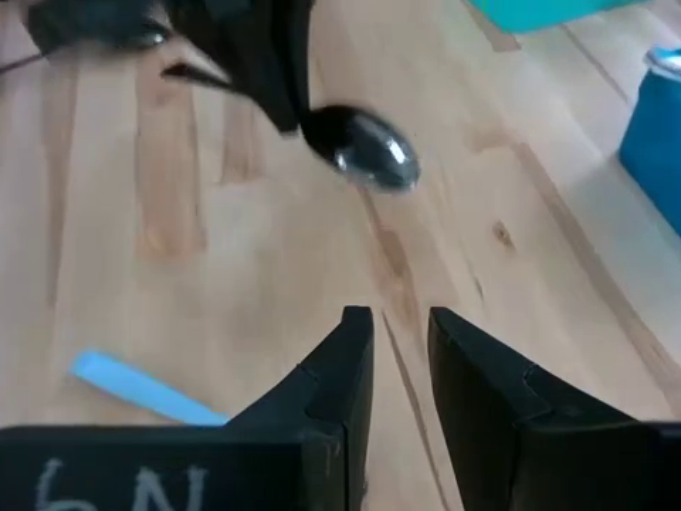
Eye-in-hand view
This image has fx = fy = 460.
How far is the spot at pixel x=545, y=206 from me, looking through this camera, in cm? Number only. 27.9
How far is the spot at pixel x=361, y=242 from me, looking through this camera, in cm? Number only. 27.4
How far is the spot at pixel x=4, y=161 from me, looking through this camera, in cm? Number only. 32.7
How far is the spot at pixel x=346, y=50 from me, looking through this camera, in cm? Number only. 37.4
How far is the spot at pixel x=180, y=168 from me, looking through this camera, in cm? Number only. 31.4
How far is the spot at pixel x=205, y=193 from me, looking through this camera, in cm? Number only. 30.1
